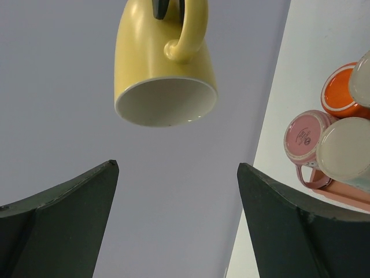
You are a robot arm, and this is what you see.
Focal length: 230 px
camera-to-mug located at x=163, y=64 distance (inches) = 5.6
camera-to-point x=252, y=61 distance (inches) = 26.8
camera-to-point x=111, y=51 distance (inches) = 21.8
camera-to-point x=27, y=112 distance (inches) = 19.7
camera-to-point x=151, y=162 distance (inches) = 23.5
